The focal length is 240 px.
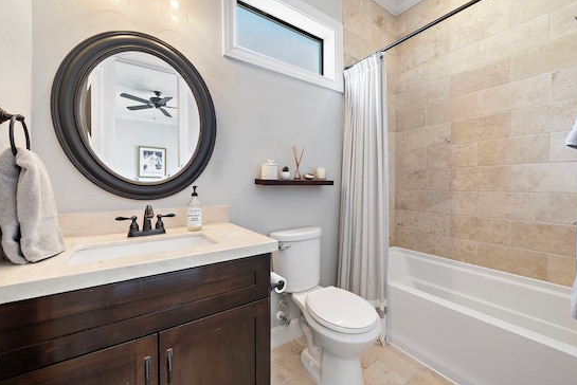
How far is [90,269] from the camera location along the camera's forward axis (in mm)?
733

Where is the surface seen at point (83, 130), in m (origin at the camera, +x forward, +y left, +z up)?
(1.17, 0.95, 0.29)

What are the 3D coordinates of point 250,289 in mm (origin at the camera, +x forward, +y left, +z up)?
(999, 150, -392)

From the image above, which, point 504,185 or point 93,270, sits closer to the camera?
point 93,270

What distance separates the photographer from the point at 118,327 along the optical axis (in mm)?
766

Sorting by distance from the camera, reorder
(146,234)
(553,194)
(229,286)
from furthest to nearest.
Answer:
(553,194)
(146,234)
(229,286)

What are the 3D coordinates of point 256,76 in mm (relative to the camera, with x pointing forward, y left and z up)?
(1613, 204, 774)

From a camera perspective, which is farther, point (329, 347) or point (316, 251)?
point (316, 251)

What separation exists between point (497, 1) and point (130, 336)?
298 centimetres

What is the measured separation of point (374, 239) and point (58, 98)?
6.46ft

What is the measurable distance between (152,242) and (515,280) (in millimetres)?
2370

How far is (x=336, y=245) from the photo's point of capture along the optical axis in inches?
81.9

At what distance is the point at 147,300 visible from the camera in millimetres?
804

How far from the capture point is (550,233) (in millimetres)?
1549

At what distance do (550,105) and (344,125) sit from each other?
1.37 metres

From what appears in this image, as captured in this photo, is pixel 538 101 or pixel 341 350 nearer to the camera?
pixel 341 350

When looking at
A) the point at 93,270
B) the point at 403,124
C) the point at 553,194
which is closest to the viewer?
the point at 93,270

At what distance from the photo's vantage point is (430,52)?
216 cm

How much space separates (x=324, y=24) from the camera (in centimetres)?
193

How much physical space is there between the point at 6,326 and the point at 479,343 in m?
1.96

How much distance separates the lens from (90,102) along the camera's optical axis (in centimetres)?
119

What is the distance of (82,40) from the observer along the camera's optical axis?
116cm

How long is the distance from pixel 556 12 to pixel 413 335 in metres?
2.36
